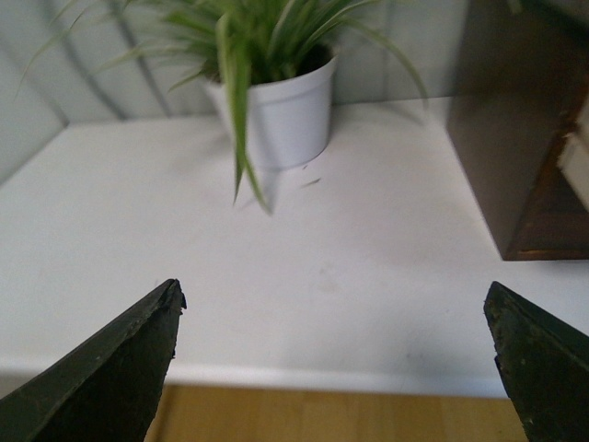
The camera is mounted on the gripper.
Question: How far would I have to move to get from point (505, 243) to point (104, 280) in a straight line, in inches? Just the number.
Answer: 16.6

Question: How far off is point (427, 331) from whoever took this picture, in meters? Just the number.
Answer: 0.314

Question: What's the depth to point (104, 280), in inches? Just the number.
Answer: 16.2

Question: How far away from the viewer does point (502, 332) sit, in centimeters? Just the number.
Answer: 9.0

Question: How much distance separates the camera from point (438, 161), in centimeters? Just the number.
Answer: 49.1

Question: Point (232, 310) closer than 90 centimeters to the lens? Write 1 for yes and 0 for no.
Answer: 1

